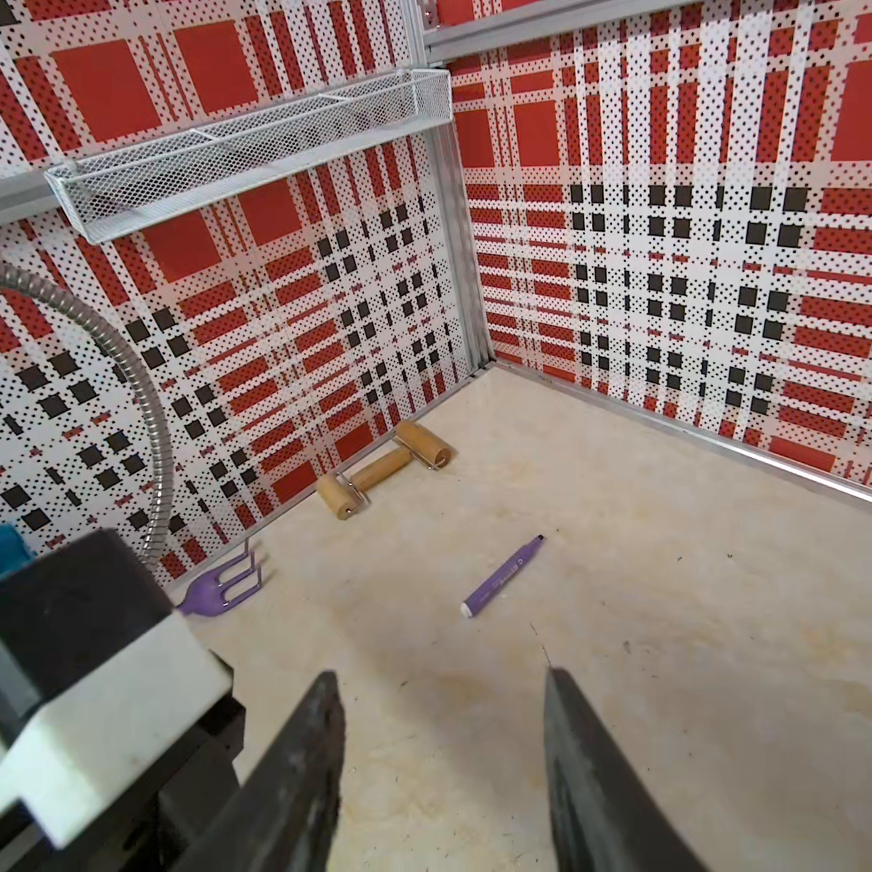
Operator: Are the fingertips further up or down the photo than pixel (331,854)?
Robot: Up.
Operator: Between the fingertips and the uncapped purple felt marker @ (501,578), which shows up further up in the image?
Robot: The uncapped purple felt marker @ (501,578).
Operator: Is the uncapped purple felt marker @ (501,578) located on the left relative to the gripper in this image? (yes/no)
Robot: No.
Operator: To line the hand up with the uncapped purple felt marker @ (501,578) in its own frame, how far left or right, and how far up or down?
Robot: Right: 5.7 cm, then down: 27.5 cm.
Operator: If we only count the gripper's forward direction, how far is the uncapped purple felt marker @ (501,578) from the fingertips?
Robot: 33.6 cm.
